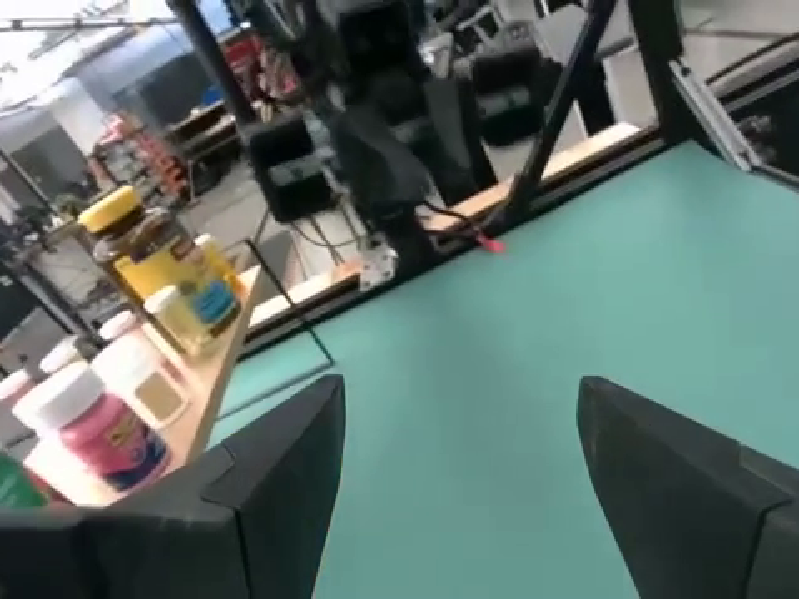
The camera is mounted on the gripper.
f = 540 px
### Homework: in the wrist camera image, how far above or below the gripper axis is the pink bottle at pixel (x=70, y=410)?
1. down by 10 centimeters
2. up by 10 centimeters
1. down by 10 centimeters

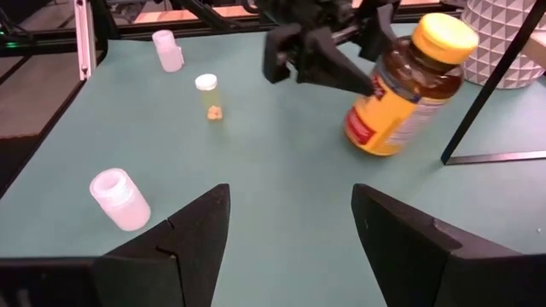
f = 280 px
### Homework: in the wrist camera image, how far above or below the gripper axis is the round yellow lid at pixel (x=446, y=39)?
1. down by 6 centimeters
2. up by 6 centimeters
2. up by 6 centimeters

